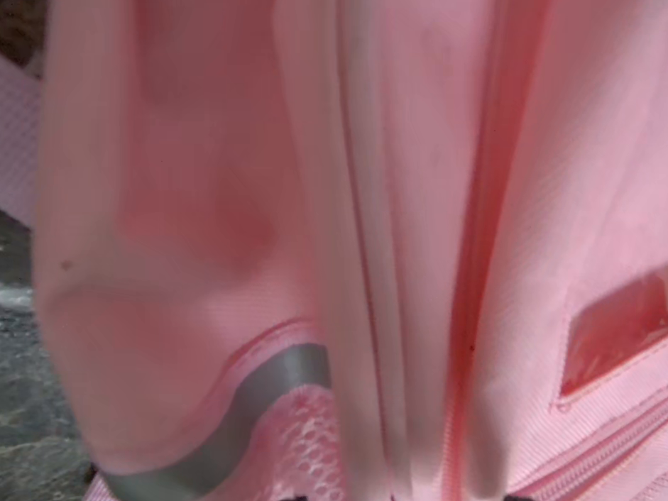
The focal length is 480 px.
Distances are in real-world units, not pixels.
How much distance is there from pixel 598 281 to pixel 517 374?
0.033 metres

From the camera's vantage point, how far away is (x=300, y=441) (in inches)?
3.93

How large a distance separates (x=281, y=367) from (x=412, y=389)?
0.091ft

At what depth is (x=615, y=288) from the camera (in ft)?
0.352

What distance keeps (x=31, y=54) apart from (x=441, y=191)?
0.280ft

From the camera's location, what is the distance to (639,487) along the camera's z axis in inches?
5.52

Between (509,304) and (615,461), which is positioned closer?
(509,304)

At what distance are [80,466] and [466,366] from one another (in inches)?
4.42

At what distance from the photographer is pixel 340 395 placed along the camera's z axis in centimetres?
9.1

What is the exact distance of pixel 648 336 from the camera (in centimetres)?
11.2

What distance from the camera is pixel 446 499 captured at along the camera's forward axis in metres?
0.107

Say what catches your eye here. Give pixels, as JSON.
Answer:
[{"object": "pink backpack", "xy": [208, 120]}]

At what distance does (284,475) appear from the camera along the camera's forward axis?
0.099 meters

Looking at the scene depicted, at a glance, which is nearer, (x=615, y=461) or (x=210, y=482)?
(x=210, y=482)

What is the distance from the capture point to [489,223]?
90 mm

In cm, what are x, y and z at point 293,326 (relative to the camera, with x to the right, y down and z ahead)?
(-0.8, 1.5, 10.2)

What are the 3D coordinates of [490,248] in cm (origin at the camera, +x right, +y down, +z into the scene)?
(3.1, 0.0, 9.0)
